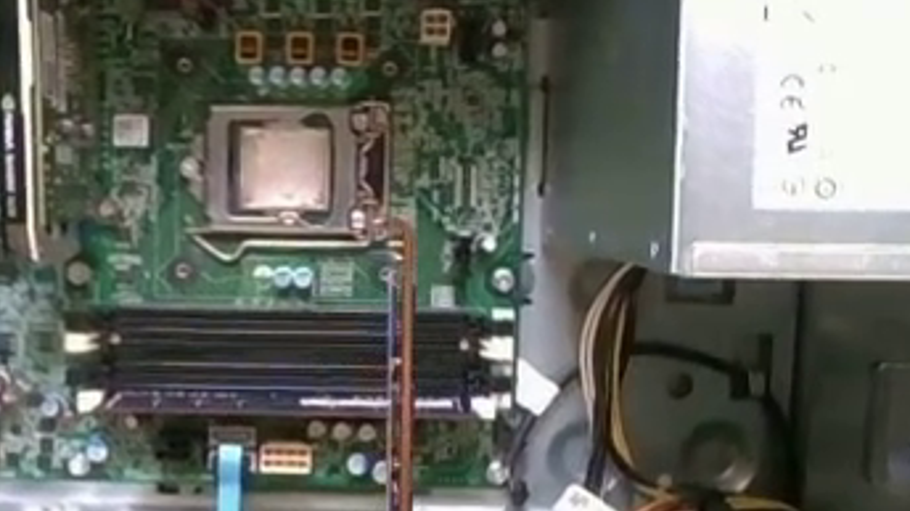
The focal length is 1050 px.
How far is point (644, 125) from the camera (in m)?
0.266
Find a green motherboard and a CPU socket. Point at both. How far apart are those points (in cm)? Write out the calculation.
Green motherboard: at (279, 59), depth: about 38.0 cm
CPU socket: at (292, 168), depth: about 37.9 cm
Gap in the image plane: about 4.0 cm
Depth gap = 38.0 - 37.9 = 0.1 cm
Straight-line distance = sqrt(gap in the image plane^2 + depth gap^2) = sqrt(4.0^2 + 0.1^2) = 4.0 cm
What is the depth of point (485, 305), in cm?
38.7
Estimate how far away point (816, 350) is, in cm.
38.0
